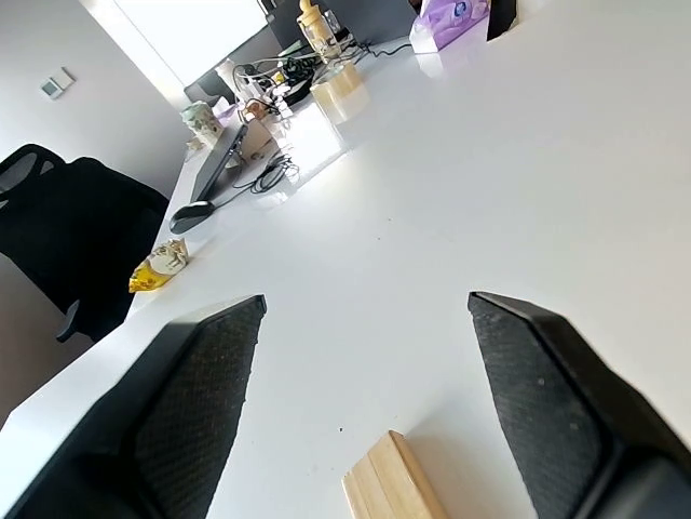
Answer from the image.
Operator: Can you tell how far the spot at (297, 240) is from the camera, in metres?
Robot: 0.400 m
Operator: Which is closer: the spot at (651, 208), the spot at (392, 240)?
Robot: the spot at (651, 208)
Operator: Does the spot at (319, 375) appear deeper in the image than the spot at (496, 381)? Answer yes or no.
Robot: yes
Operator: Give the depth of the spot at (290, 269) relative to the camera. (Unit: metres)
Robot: 0.363 m
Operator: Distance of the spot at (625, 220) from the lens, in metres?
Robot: 0.200 m
